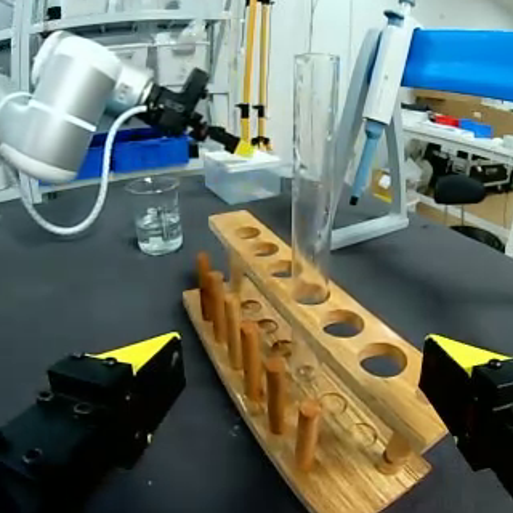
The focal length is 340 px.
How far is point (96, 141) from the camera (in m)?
1.78
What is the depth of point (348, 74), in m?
2.77
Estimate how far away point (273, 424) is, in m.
0.17
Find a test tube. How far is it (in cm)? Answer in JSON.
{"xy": [315, 69], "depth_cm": 13.1}
